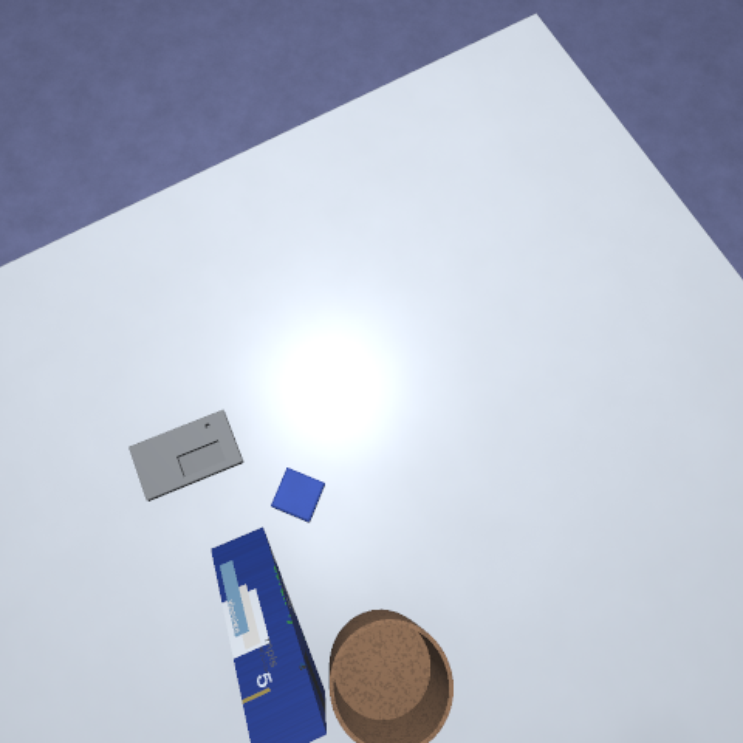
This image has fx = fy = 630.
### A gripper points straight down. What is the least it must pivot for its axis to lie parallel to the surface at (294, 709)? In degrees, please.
50

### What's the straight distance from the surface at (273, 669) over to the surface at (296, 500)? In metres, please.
0.12

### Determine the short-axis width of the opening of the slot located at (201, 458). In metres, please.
0.02

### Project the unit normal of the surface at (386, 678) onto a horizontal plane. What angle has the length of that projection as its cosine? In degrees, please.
90

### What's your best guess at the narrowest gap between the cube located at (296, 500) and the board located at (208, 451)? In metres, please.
0.04

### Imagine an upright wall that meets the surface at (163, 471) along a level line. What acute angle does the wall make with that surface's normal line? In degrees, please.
0

